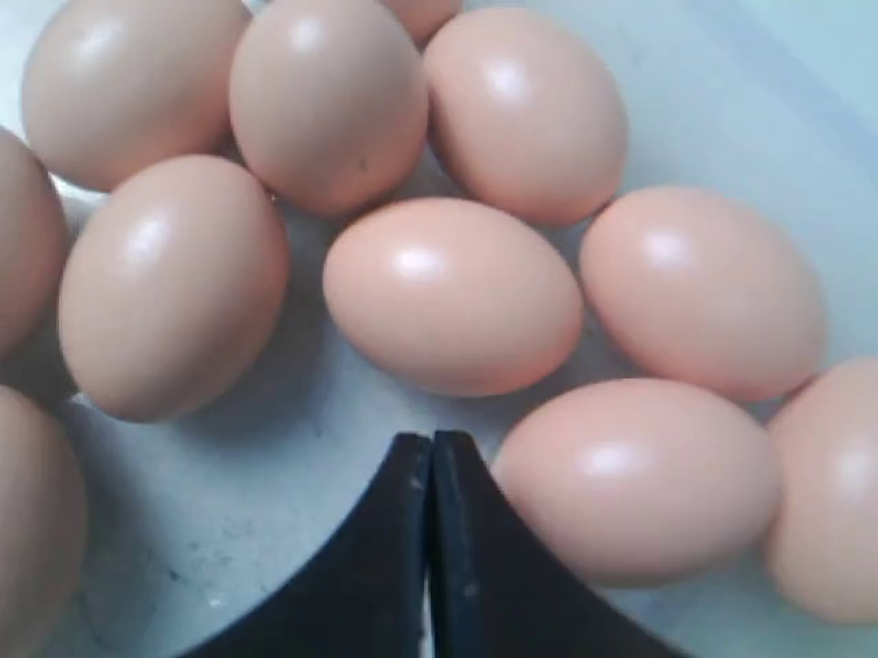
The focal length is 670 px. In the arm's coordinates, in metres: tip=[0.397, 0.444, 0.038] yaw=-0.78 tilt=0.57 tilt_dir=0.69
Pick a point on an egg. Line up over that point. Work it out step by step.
Egg: pixel (635, 476)
Going straight down, the gripper lands at: (417, 467)
Error right in the image: about 0.038 m
Error up in the image: about 0.001 m
Image right, in the arm's axes = (cos(yaw), sin(yaw)) = (cos(-0.78), sin(-0.78)) = (0.711, -0.703)
Image up, in the arm's axes = (-sin(yaw), cos(yaw)) = (0.703, 0.711)
Move = error right * image right + error up * image up = 0.038 * (0.711, -0.703) + 0.001 * (0.703, 0.711) = (0.028, -0.026) m
New position = tip + move = (0.397, 0.444) + (0.028, -0.026) = (0.425, 0.418) m
Length of the move = sqrt(0.028^2 + (-0.026)^2) = 0.038 m
Lined up to begin with (within 0.02 m)? 0.038 >= 0.02, so no
